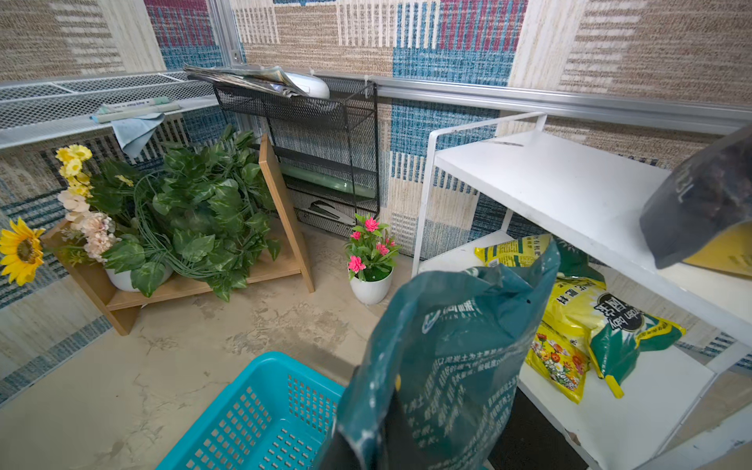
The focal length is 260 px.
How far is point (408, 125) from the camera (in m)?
0.577
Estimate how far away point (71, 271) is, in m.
0.426
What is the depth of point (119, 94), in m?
0.481
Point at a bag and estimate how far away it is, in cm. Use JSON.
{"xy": [682, 221], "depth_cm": 14.9}
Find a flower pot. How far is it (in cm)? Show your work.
Location: (369, 292)
Endpoints: (353, 292), (390, 285)
Apparent span = √((390 − 353)² + (292 − 285)²) = 38 px
Physical span ≈ 8.1 cm
Depth = focal length × physical span / apparent span = 260 × 8.1 / 38 = 55.4 cm
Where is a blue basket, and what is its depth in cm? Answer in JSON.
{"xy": [262, 428], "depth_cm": 37.7}
